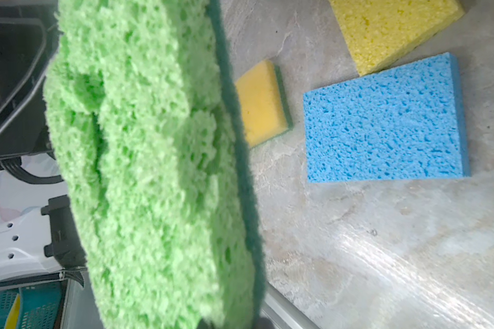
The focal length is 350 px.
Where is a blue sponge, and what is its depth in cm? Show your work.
Location: (383, 124)
Edge pixels: (305, 130), (463, 114)
Apparent size = sqrt((463 - 305)^2 + (130 - 114)^2) = 159 px
Real size ≈ 12.2 cm
Depth = focal length * real size / apparent size = 350 * 12.2 / 159 = 26.9 cm
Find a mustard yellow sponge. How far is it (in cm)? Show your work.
Location: (263, 115)
Edge pixels: (253, 67), (268, 139)
Apparent size = sqrt((268 - 253)^2 + (139 - 67)^2) = 74 px
Real size ≈ 7.3 cm
Depth = focal length * real size / apparent size = 350 * 7.3 / 74 = 34.5 cm
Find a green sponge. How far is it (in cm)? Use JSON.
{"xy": [140, 95], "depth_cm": 9.7}
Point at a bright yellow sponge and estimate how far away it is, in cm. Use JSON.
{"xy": [394, 3], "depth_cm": 26.5}
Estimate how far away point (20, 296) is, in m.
0.847
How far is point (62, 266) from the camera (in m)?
0.417
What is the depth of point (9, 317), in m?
0.940
